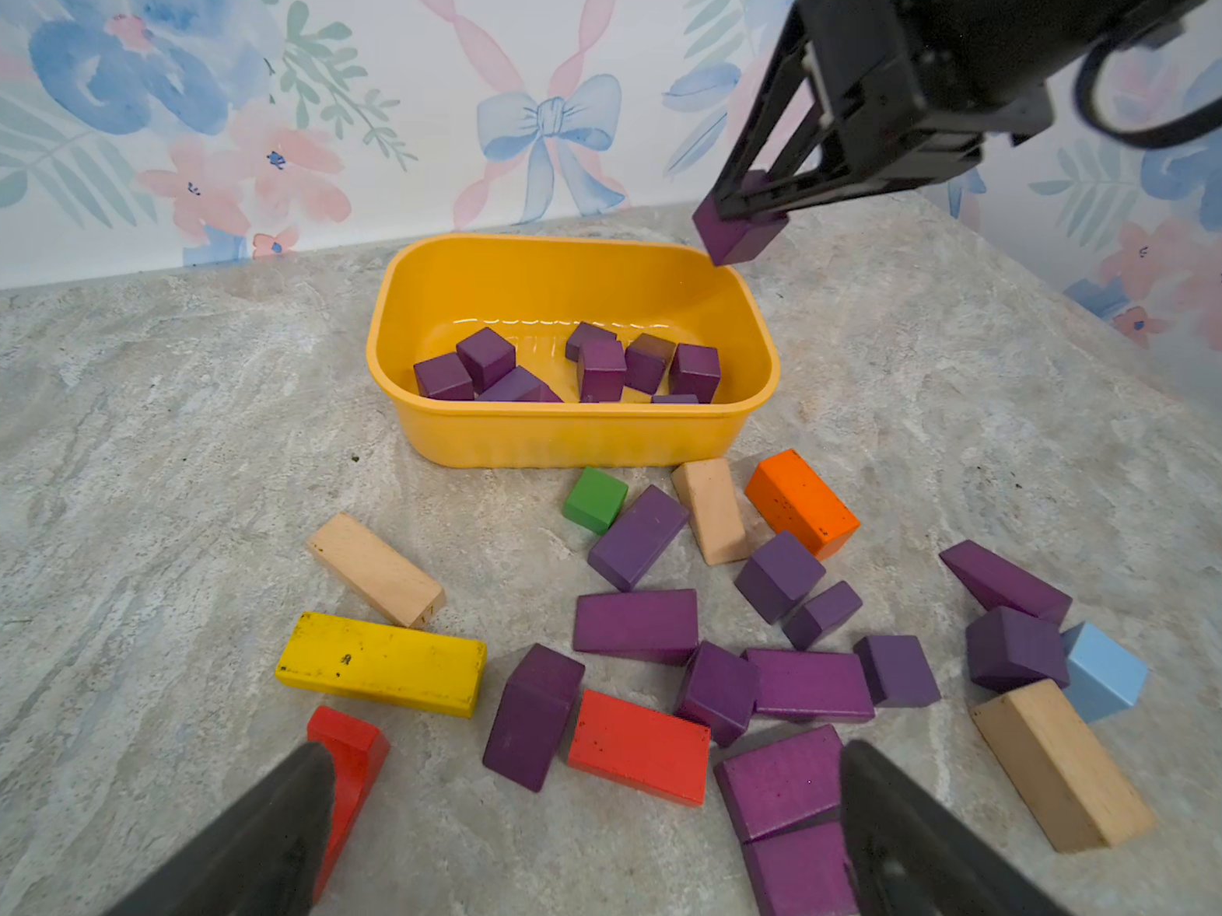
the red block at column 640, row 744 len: 6.0 centimetres
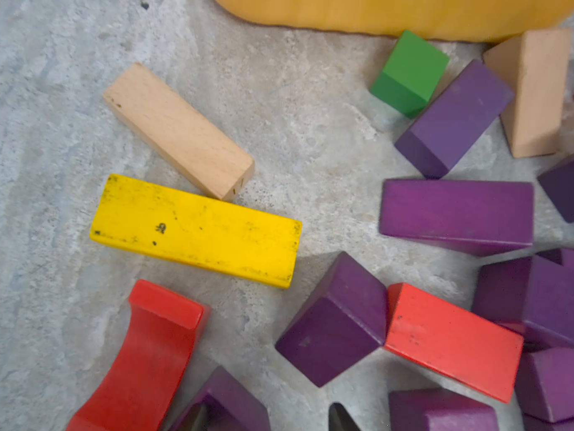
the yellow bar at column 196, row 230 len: 8.9 centimetres
